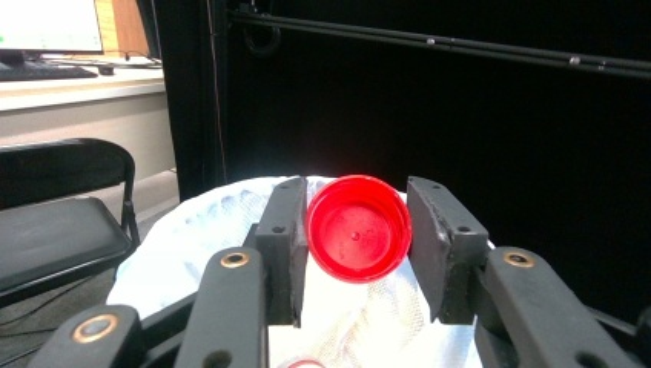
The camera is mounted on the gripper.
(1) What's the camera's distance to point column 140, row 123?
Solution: about 155.4 cm
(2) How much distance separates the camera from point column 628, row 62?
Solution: about 90.2 cm
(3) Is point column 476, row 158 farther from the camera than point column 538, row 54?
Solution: yes
